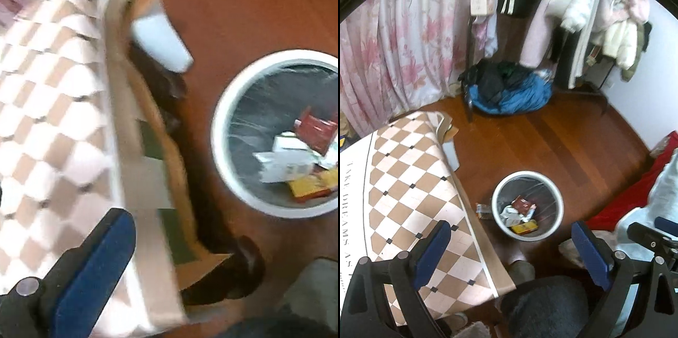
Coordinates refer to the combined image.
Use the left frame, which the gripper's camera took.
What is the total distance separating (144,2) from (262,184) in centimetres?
42.5

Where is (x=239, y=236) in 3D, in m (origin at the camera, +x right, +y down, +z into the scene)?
(0.146, 0.148, 0.737)

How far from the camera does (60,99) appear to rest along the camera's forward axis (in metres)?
0.456

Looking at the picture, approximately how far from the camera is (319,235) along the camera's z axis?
65.3 centimetres

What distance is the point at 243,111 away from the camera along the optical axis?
21.14 inches

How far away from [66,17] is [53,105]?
0.495 ft

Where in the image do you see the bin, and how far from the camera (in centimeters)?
[297,133], 60.5 centimeters

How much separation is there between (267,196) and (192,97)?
1.388 ft

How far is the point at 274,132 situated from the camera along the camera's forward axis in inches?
24.40

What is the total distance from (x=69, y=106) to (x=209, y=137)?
437 mm

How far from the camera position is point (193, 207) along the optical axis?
80.4cm

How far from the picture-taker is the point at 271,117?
0.589m

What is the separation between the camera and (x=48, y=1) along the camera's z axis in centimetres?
54.2

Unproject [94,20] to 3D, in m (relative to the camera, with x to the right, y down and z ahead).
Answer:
(-0.135, -0.233, 0.534)

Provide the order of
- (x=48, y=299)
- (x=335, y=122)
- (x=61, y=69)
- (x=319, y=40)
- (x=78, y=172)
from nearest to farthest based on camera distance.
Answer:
(x=48, y=299), (x=78, y=172), (x=61, y=69), (x=335, y=122), (x=319, y=40)

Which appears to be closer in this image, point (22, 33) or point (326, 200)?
point (326, 200)

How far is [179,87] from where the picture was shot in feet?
2.833

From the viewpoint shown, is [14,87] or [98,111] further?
[14,87]
